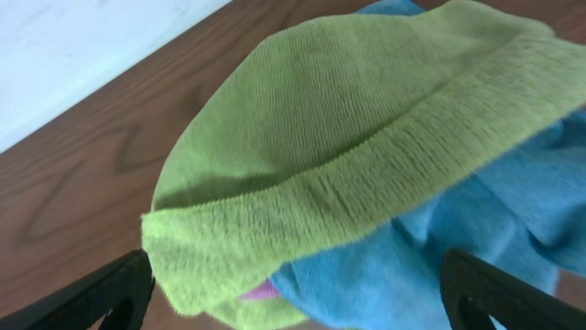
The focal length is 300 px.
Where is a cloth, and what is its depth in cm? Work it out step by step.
Pixel: (371, 104)
Endpoints: (271, 37), (405, 211)
Span in pixels = sqrt((405 - 271)^2 + (211 - 37)^2) = 220 px
Real span ≈ 12.4 cm
Distance from the camera = focal length * real span / span in pixels = 300 * 12.4 / 220 = 16.9 cm
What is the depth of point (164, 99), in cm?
30.3
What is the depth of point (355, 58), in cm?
16.9
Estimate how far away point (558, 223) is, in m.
0.158
